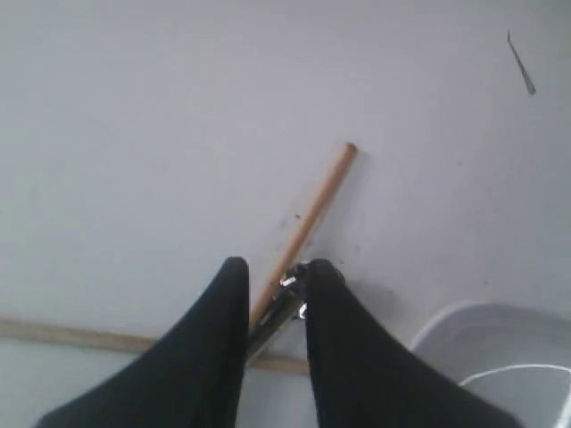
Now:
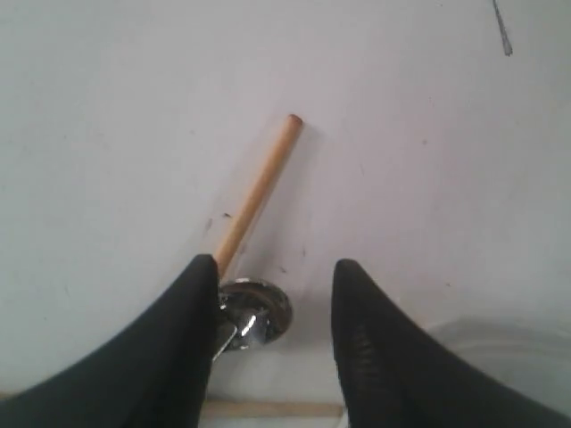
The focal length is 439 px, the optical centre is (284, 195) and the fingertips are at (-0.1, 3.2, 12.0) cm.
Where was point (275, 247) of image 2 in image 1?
[335, 243]
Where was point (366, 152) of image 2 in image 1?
[409, 170]
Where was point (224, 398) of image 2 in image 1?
[292, 357]
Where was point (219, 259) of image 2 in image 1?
[290, 248]
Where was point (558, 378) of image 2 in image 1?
out of view
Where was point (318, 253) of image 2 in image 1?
[370, 249]
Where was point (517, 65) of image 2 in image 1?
[539, 104]
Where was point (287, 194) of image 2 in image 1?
[344, 203]
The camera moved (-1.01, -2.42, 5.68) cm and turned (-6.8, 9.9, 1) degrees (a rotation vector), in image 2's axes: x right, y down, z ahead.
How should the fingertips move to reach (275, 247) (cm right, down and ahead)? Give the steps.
Match in image 1: (335, 243)
Lens distortion: small
Without the rotation = (335, 243) rotated by (6.8, -9.9, -1) degrees = (259, 190)
Shift in y = 190 − 247 = -57 px
Pixels from centre = 190 − 195 = -5 px
Depth = (focal length × move down − pixels from centre × move ahead) / shift = (439 × (-2.42) − (-5) × 5.68) / (-57) = (-1062.38 − (-28.4)) / (-57) = -1033.98 / (-57) = 18.1 cm
Right of the camera = (x − centre x) × depth / focal length = (275 − 284) × 18.1 / 439 = -0.4 cm
Down from the camera = (y − centre y) × depth / focal length = (247 − 195) × 18.1 / 439 = 2.1 cm
Offset = (right, down, depth) − fingertips = (-0.4, 2.1, 18.1) − (-0.1, 3.2, 12.0) = (-0.3, -1.1, 6.1) cm
Between the fingers? no
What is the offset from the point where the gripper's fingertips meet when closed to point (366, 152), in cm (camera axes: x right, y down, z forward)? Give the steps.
Match in image 1: (409, 170)
Lens distortion: small
Without the rotation = (409, 170) rotated by (6.8, -9.9, -1) degrees = (330, 117)
Shift in x = 330 − 366 = -36 px
Pixels from centre = 330 − 284 = 46 px
Depth = (focal length × move right − pixels from centre × move ahead) / shift = (439 × (-1.01) − 46 × 5.68) / (-36) = (-443.39 − 261.28) / (-36) = -704.67 / (-36) = 19.6 cm
Right of the camera = (x − centre x) × depth / focal length = (366 − 284) × 19.6 / 439 = 3.7 cm
Down from the camera = (y − centre y) × depth / focal length = (152 − 195) × 19.6 / 439 = -1.9 cm
Offset = (right, down, depth) − fingertips = (3.7, -1.9, 19.6) − (-0.1, 3.2, 12.0) = (3.8, -5.1, 7.6) cm
Between the fingers? no
